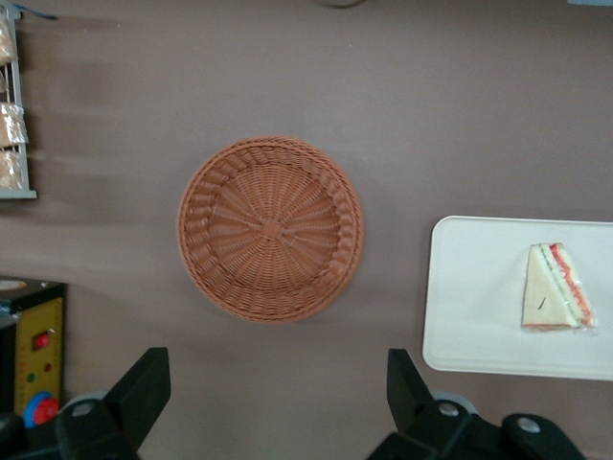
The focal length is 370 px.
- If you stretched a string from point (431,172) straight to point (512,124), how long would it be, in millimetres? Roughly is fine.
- 149 millimetres
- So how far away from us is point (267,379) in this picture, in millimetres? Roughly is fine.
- 659 millimetres
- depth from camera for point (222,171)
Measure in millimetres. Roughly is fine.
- 595 millimetres
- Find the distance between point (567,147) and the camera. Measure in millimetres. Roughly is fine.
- 594 millimetres
